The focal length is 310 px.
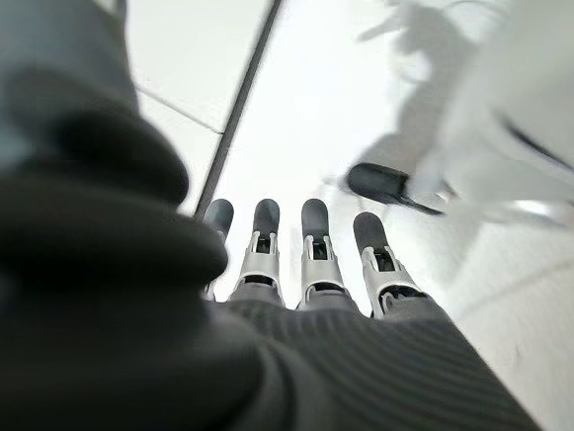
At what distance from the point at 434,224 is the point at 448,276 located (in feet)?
0.278

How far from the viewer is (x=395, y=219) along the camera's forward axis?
0.565 meters

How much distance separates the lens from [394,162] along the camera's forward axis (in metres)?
0.579

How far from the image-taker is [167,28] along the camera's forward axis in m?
0.385

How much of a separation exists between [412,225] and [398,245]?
42 mm

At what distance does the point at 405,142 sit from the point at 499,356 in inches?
14.46

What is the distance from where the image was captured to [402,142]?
1.906ft

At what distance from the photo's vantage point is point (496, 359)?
529 millimetres

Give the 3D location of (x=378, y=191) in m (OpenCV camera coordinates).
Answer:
(0.166, -0.046, 0.572)

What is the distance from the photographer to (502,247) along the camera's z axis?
1.745 feet

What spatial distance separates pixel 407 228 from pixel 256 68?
414 mm

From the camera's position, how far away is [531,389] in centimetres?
51.9

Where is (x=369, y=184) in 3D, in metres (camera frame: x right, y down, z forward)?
(0.150, -0.059, 0.576)

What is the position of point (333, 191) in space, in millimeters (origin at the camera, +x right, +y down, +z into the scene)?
(89, -48, 591)

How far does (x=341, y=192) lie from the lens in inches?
23.16

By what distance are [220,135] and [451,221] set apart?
43.0 cm

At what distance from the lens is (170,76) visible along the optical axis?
0.414 meters
